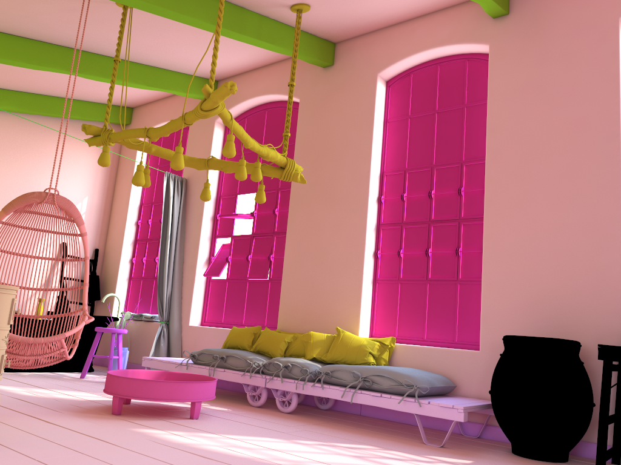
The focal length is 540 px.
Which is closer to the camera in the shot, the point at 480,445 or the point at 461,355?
the point at 480,445

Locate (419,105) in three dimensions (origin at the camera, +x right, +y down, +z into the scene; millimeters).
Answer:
(1168, -1428, 5738)

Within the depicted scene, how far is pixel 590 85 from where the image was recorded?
4495mm

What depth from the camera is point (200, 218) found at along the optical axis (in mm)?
7240

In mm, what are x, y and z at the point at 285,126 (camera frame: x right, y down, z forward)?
(-229, -1043, 5008)

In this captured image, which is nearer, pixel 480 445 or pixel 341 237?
pixel 480 445

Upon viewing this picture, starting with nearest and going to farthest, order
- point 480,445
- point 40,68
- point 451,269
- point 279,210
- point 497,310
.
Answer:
point 480,445 < point 497,310 < point 451,269 < point 40,68 < point 279,210

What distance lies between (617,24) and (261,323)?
468 cm

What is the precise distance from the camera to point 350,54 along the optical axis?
6178mm

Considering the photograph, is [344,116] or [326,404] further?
[344,116]

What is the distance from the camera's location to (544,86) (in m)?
4.73

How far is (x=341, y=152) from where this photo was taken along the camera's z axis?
598cm

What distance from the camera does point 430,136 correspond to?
5.58 m

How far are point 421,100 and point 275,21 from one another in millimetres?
1730

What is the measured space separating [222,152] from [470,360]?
274 cm

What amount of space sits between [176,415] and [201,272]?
3070 millimetres

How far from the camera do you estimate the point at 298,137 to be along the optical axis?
6421 mm

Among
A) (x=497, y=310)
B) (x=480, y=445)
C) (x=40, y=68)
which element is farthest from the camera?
(x=40, y=68)

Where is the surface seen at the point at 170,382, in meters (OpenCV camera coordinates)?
(-1.04, 1.07, 4.00)

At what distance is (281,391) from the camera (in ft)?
16.2

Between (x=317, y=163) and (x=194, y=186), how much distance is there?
83.2 inches

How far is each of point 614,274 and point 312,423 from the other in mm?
2640

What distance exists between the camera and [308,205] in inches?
241
